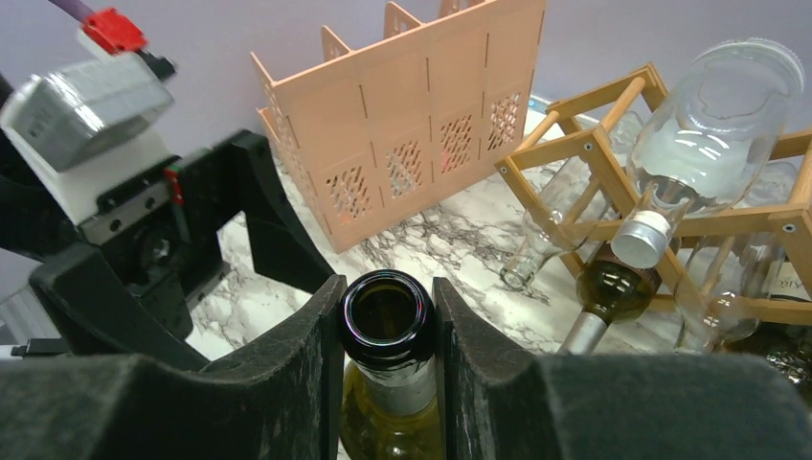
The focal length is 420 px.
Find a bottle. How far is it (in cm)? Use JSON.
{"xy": [709, 134], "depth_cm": 37.5}
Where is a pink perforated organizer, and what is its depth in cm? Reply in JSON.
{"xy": [393, 124], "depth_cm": 47.7}
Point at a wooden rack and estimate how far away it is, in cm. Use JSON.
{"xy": [785, 219], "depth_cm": 29.3}
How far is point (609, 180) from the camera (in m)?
0.37
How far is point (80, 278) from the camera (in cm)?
15.7
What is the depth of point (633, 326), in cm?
49.3
